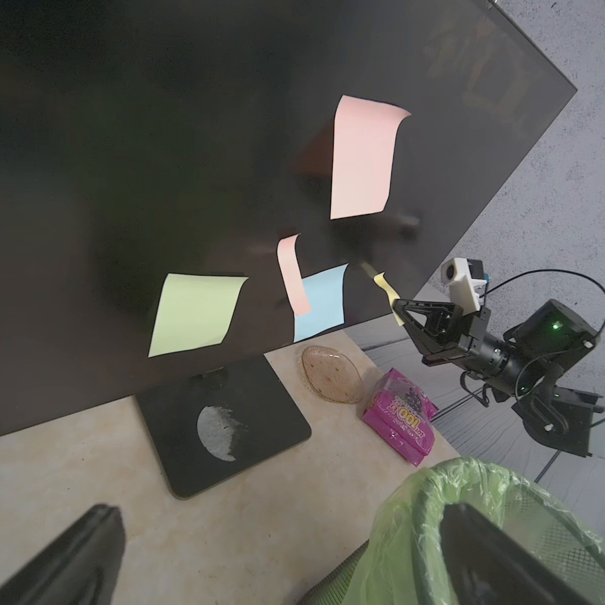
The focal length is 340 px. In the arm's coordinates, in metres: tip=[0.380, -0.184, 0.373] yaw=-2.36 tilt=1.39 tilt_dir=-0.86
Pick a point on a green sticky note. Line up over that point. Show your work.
Green sticky note: pixel (196, 303)
Where the gripper would land: below the image
Gap right in the image: about -0.027 m
Gap up in the image: about 0.189 m
Image right, in the arm's axes = (cos(yaw), sin(yaw)) = (cos(-2.36), sin(-2.36)) = (-0.710, -0.704)
Image up, in the arm's axes = (-sin(yaw), cos(yaw)) = (0.704, -0.710)
Move = gap right * image right + gap up * image up = -0.027 * (-0.710, -0.704) + 0.189 * (0.704, -0.710) = (0.152, -0.115) m
Target = tip + move = (0.380, -0.184) + (0.152, -0.115) = (0.532, -0.299) m
Length of the move = sqrt(0.152^2 + (-0.115)^2) = 0.191 m
Lined up to begin with (within 0.02 m)? 0.191 >= 0.02, so no
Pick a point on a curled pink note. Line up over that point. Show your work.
Curled pink note: pixel (368, 120)
Where the gripper would land: below the image
Gap right in the image: about 0.051 m
Gap up in the image: about 0.240 m
Image right, in the arm's axes = (cos(yaw), sin(yaw)) = (cos(-2.36), sin(-2.36)) = (-0.710, -0.704)
Image up, in the arm's axes = (-sin(yaw), cos(yaw)) = (0.704, -0.710)
Move = gap right * image right + gap up * image up = 0.051 * (-0.710, -0.704) + 0.240 * (0.704, -0.710) = (0.133, -0.206) m
Target = tip + move = (0.380, -0.184) + (0.133, -0.206) = (0.513, -0.390) m
Length of the move = sqrt(0.133^2 + (-0.206)^2) = 0.245 m
Lined up to begin with (within 0.02 m)? 0.245 >= 0.02, so no
